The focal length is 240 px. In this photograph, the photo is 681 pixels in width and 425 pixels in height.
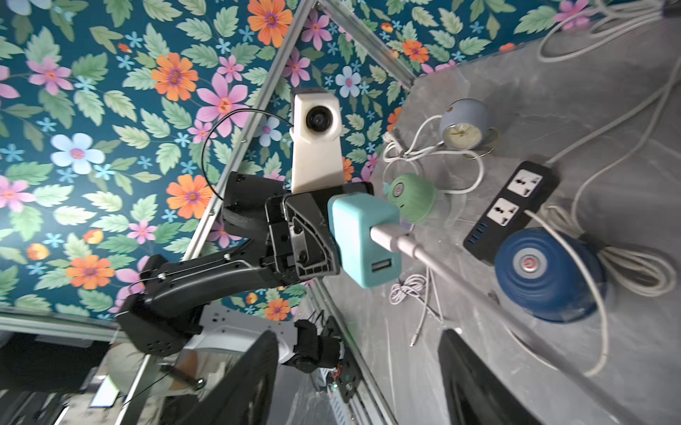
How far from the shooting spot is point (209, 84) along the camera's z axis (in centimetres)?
62.7

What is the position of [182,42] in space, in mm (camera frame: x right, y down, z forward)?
(-414, -376, 582)

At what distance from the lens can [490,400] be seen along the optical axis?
0.06m

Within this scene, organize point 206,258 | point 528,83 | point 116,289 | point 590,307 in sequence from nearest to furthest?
point 590,307 → point 206,258 → point 528,83 → point 116,289

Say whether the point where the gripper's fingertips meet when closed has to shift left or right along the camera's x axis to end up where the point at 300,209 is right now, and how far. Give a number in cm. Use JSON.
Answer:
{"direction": "left", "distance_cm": 3.8}

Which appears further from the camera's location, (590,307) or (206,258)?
(206,258)

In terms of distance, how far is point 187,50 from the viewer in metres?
0.59

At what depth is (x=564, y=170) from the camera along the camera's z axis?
1.144 feet

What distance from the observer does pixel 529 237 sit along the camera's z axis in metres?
0.25

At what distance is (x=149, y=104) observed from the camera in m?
0.59

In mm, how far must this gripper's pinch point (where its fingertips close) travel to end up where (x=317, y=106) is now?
147

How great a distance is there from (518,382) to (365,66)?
80.6 centimetres

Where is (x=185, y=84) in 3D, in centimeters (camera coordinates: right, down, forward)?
(-42.5, -29.2, 60.7)

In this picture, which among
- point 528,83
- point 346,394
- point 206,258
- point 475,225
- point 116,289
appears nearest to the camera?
point 206,258

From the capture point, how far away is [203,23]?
1.923ft

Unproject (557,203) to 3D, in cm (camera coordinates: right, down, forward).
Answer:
(29.6, -0.4, 34.1)

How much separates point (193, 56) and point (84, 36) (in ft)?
0.66

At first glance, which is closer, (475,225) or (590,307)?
(590,307)

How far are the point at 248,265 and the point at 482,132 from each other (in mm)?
436

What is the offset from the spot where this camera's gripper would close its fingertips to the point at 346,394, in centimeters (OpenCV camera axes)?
(-1.1, 33.5, 42.8)

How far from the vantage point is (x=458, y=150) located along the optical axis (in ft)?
1.66

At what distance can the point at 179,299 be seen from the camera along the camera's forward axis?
0.32 meters

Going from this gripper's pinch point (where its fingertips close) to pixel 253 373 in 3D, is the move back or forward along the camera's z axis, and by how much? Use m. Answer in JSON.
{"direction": "back", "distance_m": 0.020}

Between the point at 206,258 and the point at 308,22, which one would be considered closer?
the point at 206,258

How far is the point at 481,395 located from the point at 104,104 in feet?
2.74

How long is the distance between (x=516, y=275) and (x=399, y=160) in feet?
1.58

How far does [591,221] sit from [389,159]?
1.576 ft
